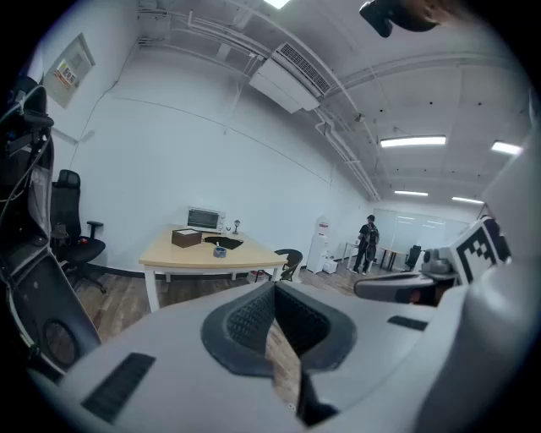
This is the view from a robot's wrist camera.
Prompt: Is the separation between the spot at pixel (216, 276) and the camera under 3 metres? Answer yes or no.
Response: Yes

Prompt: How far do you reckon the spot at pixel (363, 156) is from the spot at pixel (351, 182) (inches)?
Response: 38.4 inches

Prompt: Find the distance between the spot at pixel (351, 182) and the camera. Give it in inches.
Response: 146.0 inches

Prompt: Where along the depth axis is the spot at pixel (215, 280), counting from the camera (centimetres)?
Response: 164.8 centimetres

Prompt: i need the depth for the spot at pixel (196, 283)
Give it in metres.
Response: 1.427 metres

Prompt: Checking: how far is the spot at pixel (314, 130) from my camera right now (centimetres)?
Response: 242.7 centimetres

